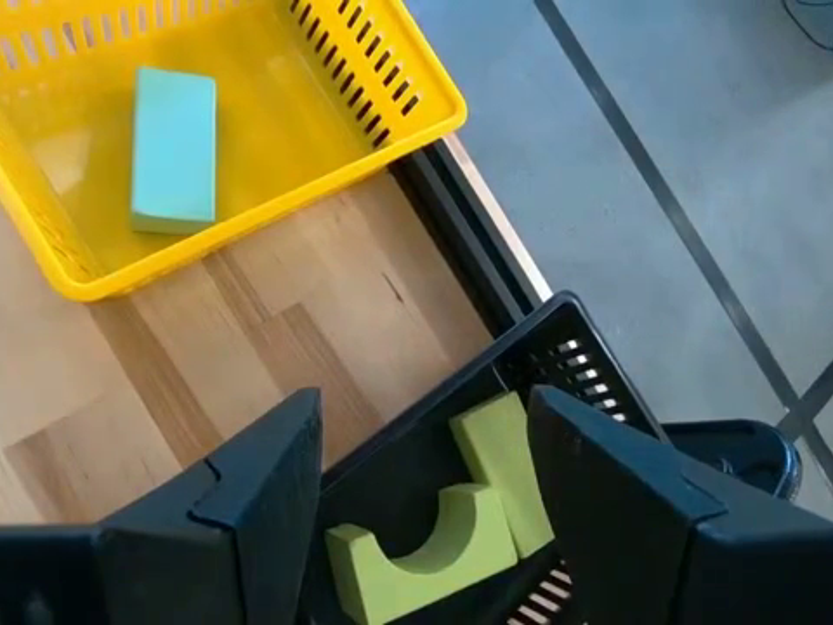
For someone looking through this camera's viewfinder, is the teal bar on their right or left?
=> left
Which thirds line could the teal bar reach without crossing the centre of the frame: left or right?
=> left
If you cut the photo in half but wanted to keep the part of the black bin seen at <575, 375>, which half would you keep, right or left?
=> right
